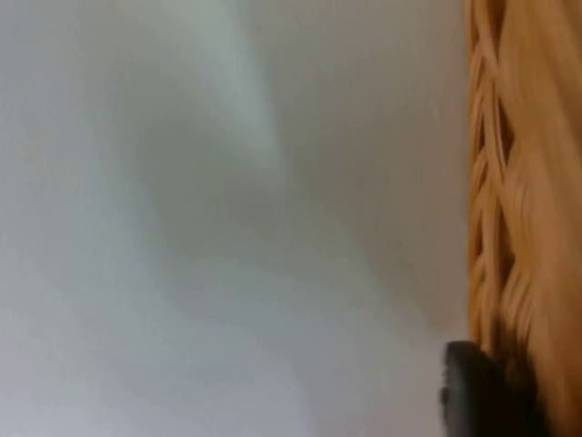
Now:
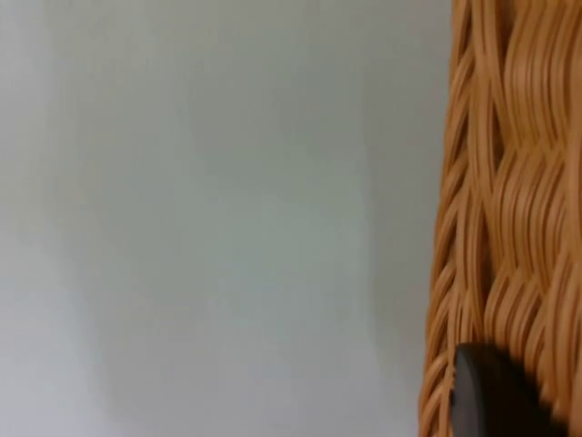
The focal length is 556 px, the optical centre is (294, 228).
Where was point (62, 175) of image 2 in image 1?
out of view
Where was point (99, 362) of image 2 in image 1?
out of view
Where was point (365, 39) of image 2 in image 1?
[194, 52]
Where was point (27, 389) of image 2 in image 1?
out of view
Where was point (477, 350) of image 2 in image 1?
on the gripper
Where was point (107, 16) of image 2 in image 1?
out of view
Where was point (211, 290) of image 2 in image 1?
out of view
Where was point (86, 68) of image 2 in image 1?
out of view
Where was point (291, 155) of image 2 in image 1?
[91, 308]
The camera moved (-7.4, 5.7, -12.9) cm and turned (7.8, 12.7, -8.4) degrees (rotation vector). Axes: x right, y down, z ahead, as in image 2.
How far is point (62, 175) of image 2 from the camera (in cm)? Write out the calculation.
In image 1: out of view, so can't triangulate
Depth by eye ≈ 20.3 cm
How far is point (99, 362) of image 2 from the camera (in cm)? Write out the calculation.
In image 1: out of view, so can't triangulate
Depth by eye ≈ 21.7 cm
